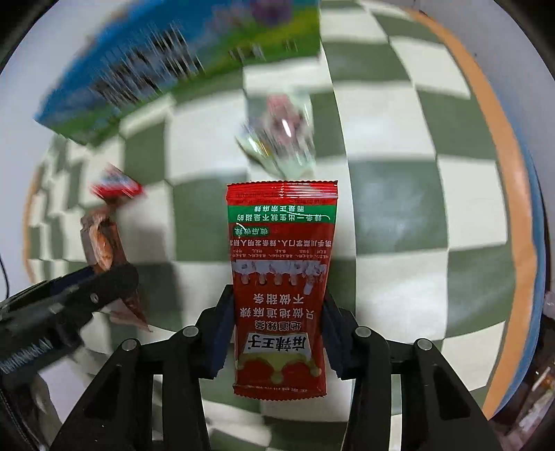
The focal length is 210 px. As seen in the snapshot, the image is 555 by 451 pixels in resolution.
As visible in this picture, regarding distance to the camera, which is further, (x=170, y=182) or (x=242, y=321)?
(x=170, y=182)

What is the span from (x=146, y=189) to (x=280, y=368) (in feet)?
0.672

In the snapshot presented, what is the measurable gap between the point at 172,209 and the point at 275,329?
0.485 feet

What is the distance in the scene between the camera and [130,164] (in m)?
0.198

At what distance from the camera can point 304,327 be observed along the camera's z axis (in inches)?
3.75

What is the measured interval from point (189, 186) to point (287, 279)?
0.442ft

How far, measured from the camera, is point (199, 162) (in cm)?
17.7

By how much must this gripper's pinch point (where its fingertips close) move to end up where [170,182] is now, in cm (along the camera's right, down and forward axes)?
(-10.4, -8.7, 5.5)

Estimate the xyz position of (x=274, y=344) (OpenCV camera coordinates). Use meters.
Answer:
(-0.001, 0.054, 0.095)

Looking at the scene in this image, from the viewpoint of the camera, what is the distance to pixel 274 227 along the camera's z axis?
0.094 metres

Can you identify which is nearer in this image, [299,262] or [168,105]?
[299,262]

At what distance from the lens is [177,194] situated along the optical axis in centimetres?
18.2

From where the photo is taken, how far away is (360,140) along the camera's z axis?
14.7 cm

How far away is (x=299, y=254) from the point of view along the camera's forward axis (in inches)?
3.72

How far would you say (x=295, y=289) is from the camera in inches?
3.76

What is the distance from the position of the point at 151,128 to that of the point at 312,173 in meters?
0.191

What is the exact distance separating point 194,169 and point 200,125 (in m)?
0.046

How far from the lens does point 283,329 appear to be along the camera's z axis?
0.096 metres

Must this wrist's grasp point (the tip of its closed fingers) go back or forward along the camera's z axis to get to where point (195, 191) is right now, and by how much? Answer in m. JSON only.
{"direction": "forward", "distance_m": 0.048}

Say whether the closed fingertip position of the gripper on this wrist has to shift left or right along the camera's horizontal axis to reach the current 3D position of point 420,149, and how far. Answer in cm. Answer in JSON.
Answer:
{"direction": "right", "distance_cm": 11.7}

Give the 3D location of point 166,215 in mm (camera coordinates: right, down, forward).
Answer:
(-105, -18, 185)

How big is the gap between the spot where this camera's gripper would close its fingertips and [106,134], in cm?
32.2

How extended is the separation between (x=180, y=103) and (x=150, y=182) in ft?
0.303

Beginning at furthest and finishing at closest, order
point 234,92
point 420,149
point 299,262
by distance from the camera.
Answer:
point 234,92 > point 420,149 > point 299,262

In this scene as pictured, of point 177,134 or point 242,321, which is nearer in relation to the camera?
point 242,321

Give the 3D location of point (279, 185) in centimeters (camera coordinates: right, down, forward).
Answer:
(0.1, -2.1, 9.1)

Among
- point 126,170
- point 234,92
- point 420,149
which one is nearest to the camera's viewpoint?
point 420,149
